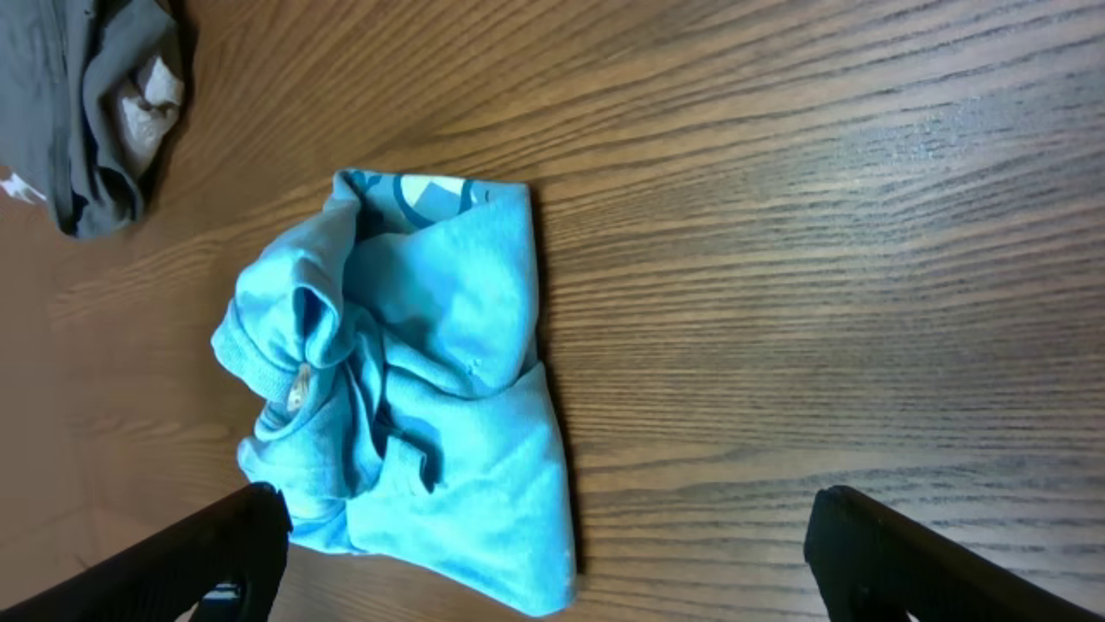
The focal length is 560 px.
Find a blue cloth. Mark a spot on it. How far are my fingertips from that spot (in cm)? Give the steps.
Where the fingertips would meet: at (546, 514), depth ≈ 9.5 cm
Blue cloth: at (373, 334), depth ≈ 27.7 cm
Ahead = object depth − fingertip depth = 27.7 − 9.5 = 18.2 cm
Right of the fingertips ≈ -8.6 cm
Down from the fingertips ≈ -2.2 cm
Straight-line distance = √(ahead² + right² + down²) = √(18.2² + (-8.6)² + (-2.2)²) = 20.2 cm
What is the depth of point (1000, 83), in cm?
16.1
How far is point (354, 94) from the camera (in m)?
0.323
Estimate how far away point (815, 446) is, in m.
0.205
